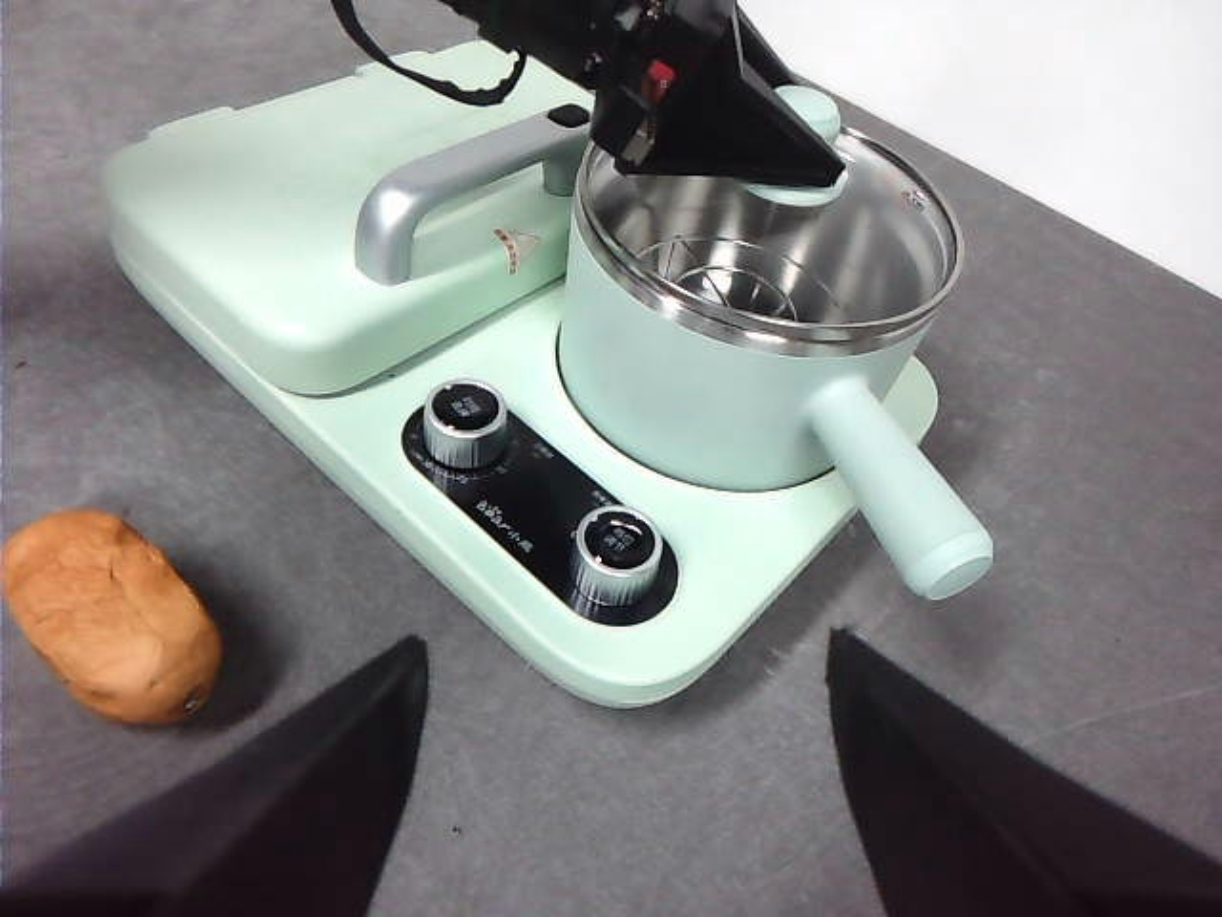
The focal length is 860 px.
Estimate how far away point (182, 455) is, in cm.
40.0
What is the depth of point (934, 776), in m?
0.09
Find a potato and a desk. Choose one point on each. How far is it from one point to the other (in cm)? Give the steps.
Potato: pixel (109, 616), depth: about 29.9 cm
Desk: pixel (1146, 574), depth: about 44.9 cm
Difference across the image: about 44.8 cm
Depth difference = 44.9 - 29.9 = 15.0 cm
Straight-line distance = sqrt(difference across the image^2 + depth difference^2) = sqrt(44.8^2 + 15.0^2) = 47.2 cm
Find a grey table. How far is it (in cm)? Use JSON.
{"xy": [1070, 381], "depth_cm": 54.4}
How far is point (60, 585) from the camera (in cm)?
30.4
